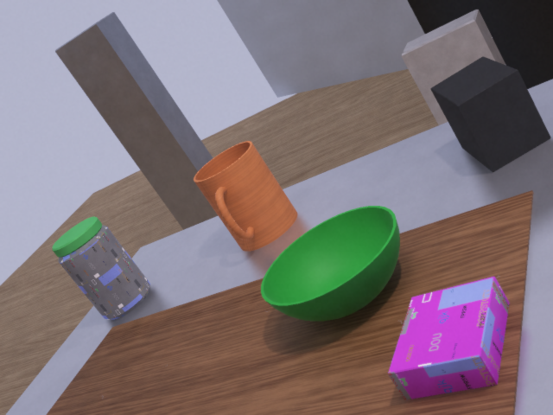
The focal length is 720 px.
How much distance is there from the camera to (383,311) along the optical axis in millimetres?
637

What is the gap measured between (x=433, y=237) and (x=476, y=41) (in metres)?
1.229

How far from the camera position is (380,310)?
25.21 inches

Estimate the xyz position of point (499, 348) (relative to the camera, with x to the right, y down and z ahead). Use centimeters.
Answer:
(15.6, 9.9, 50.5)

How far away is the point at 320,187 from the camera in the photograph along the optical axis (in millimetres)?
993

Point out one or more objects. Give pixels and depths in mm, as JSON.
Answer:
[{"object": "box", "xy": [491, 112], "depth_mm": 726}, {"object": "mug", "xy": [246, 196], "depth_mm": 902}, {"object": "jar", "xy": [101, 268], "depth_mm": 969}, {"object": "bowl", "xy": [333, 264], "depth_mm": 734}]

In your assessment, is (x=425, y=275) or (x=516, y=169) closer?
(x=425, y=275)

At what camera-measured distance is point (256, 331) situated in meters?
0.738

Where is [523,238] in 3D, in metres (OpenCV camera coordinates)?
(0.209, 0.026, 0.612)

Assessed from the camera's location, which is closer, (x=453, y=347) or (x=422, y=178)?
(x=453, y=347)

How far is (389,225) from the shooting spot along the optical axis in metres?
0.687

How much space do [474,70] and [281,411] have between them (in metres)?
0.422

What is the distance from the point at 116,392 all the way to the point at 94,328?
0.778ft

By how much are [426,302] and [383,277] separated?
0.075 m

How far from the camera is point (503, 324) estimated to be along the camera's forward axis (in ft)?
1.719

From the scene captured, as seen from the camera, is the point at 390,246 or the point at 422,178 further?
the point at 422,178

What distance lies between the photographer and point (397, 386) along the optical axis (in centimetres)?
51.6

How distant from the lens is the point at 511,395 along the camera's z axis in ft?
1.536
